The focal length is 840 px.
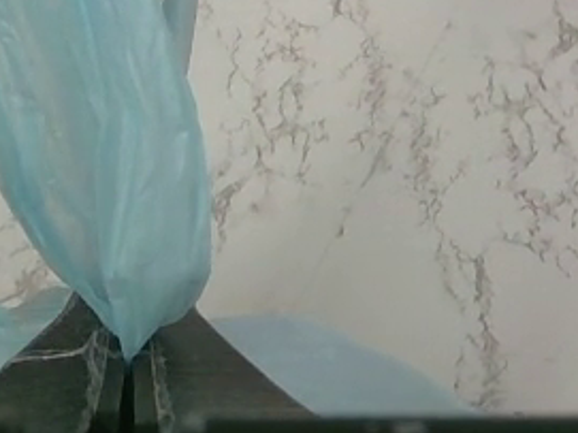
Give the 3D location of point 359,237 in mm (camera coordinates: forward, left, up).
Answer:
(470, -37, -11)

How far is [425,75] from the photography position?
0.535 m

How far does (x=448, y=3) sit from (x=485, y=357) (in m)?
0.260

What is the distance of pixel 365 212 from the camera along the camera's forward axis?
0.479m

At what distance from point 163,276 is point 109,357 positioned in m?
0.017

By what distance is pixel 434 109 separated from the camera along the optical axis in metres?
0.517

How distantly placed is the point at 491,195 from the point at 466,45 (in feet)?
0.393

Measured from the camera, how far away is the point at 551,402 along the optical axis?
1.321 ft

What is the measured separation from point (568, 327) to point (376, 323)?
0.088 m

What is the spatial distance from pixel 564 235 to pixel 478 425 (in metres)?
0.436

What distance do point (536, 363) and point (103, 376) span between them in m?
0.354

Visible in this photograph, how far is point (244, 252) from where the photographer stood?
47.4 cm

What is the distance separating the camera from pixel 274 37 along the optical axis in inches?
22.87

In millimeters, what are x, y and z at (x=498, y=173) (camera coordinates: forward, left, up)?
(482, -112, 24)

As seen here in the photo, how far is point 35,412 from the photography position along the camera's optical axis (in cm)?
7.6

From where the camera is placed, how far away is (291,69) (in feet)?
1.832

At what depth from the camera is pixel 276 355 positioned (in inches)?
17.01

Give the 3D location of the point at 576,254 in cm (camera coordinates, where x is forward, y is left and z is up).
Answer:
(44.5, -14.0, -1.8)
